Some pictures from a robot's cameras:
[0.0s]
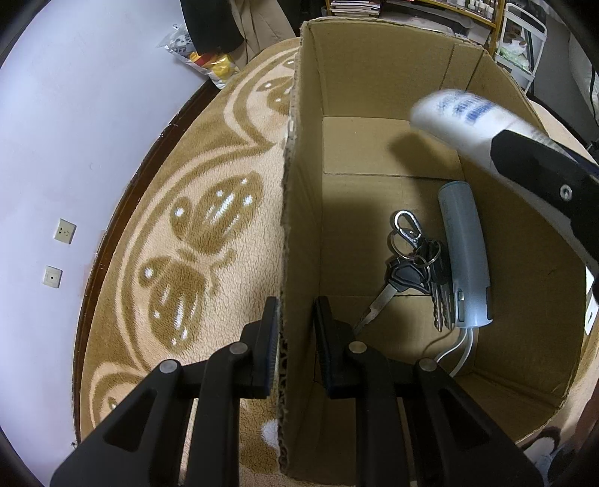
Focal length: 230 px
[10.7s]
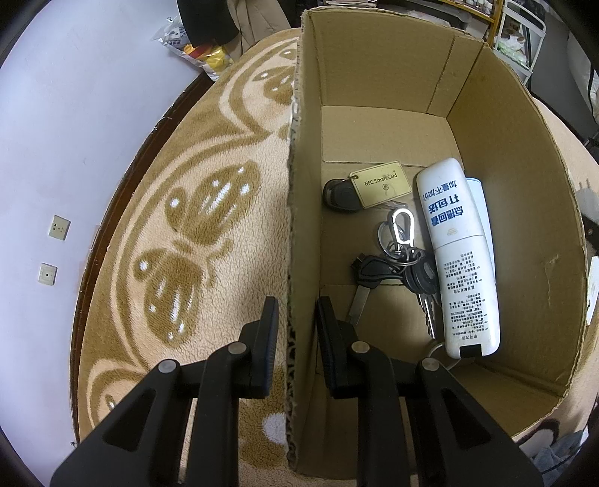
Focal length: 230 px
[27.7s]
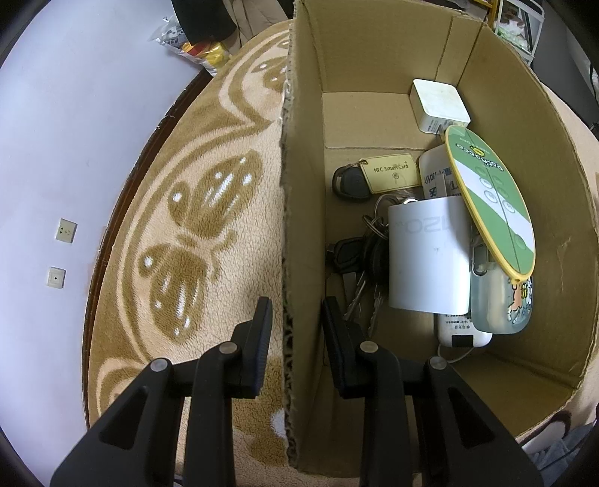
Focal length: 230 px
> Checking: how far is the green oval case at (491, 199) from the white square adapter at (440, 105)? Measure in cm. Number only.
11.1
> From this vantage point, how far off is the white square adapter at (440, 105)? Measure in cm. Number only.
13.9
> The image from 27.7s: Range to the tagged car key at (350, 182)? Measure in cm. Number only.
15.8
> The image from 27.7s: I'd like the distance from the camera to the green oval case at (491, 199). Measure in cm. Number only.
8.4
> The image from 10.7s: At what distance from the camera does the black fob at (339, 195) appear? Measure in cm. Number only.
16.7
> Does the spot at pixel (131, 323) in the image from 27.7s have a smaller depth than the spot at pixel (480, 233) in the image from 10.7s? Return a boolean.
false
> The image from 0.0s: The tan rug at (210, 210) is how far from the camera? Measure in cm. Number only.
22.6
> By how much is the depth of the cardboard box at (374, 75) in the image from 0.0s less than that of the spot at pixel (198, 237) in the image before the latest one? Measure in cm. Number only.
6.4
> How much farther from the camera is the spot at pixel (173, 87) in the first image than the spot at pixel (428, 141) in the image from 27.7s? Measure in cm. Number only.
61.3
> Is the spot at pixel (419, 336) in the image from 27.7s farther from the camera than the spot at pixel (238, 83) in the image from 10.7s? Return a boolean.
false
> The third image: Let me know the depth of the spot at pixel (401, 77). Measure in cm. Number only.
15.4
